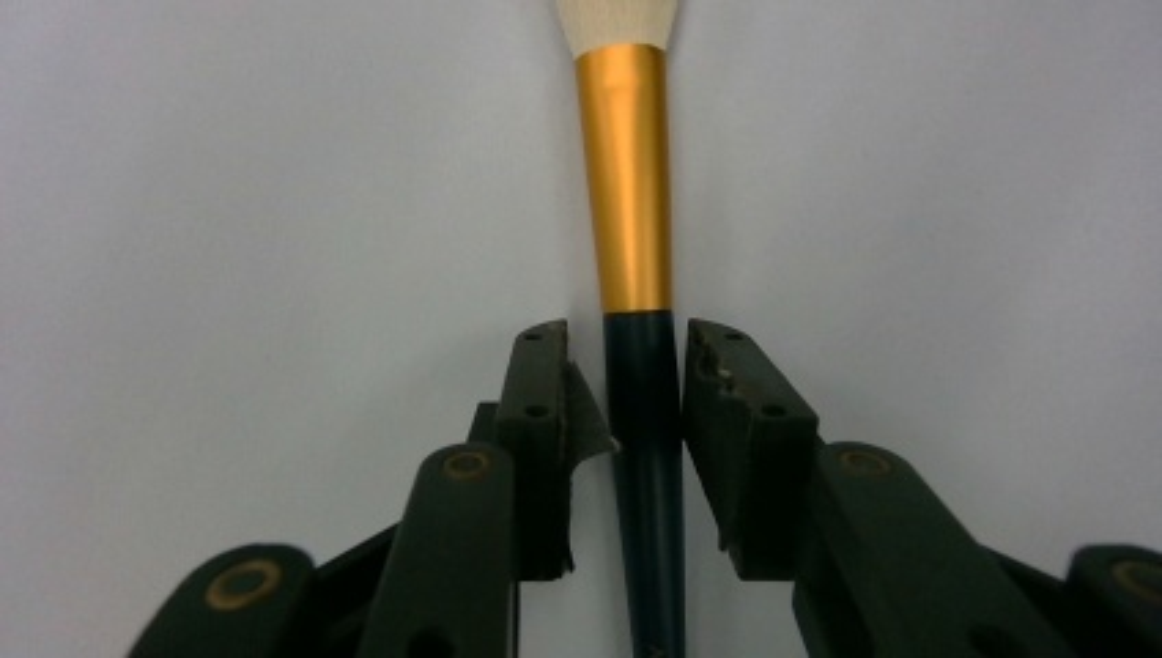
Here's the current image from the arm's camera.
(1) How much jaw opening does the gold ferrule at [617, 69] require, in millimeters?
Solution: Around 12 mm
(2) How far is the gold ferrule at [617, 69] from me, looking through this camera, in millimeters?
Solution: Around 102 mm
